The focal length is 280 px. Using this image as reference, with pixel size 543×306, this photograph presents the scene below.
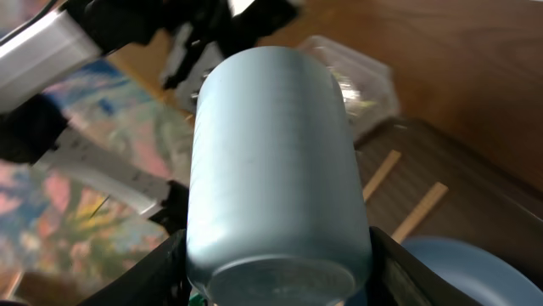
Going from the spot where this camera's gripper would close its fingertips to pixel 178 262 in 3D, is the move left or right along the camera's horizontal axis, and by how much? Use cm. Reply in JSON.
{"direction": "left", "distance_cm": 2.8}

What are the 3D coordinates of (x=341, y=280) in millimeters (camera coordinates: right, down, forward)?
(21, 37, 78)

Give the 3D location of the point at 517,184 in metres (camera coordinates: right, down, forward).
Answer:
(0.305, 0.041, 0.335)

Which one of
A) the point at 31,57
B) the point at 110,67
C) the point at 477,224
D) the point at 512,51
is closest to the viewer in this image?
the point at 31,57

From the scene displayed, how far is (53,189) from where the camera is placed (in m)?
1.141

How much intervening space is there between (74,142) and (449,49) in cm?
68.9

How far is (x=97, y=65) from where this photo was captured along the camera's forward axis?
90.8 centimetres

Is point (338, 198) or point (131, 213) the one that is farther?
point (131, 213)

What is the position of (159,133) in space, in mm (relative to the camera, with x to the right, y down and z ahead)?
(-427, -70, 1079)

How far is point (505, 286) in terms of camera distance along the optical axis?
27.1 centimetres

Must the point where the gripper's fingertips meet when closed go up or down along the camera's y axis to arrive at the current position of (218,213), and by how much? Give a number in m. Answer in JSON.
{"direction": "up", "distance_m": 0.018}

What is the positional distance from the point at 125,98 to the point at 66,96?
18.5 cm

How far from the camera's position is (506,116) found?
0.394 meters

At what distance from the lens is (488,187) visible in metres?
0.352

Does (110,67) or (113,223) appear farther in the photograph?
(113,223)

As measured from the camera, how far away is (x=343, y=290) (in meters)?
0.083

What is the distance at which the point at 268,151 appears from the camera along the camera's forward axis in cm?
8.0

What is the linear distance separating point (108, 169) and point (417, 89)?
57.1 centimetres

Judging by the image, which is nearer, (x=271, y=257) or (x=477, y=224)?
(x=271, y=257)

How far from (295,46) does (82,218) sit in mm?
1197

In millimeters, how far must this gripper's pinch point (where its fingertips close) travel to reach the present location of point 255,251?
28

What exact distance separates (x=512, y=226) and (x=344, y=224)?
1.181 feet

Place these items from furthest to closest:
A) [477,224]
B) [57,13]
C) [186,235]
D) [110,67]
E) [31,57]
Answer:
[110,67] > [477,224] > [31,57] > [57,13] > [186,235]

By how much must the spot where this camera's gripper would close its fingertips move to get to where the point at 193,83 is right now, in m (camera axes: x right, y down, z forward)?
(-0.064, -0.092, 0.137)

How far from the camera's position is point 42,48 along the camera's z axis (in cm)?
28.2

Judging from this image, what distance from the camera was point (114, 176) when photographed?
0.453m

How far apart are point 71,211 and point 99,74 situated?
2.202 ft
